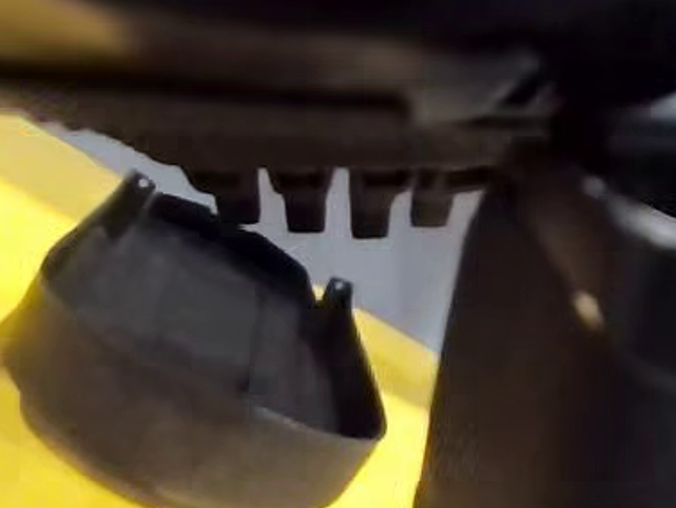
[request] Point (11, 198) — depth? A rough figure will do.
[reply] 12 inches
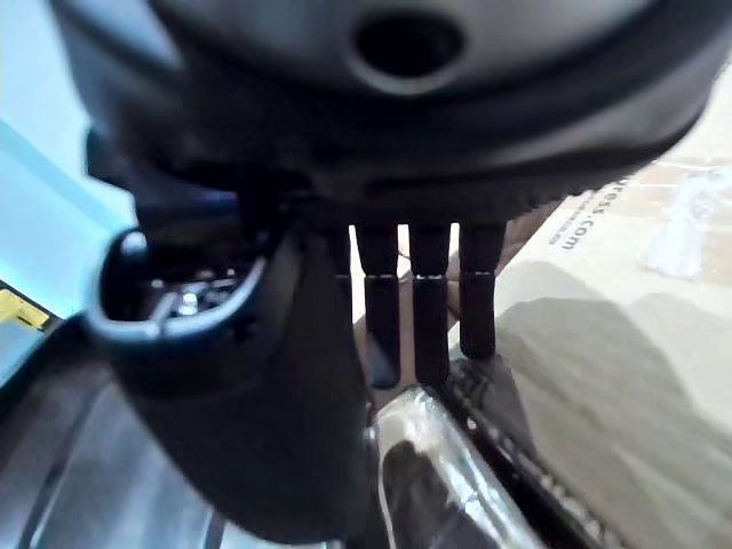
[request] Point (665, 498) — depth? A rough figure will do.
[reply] 3 inches
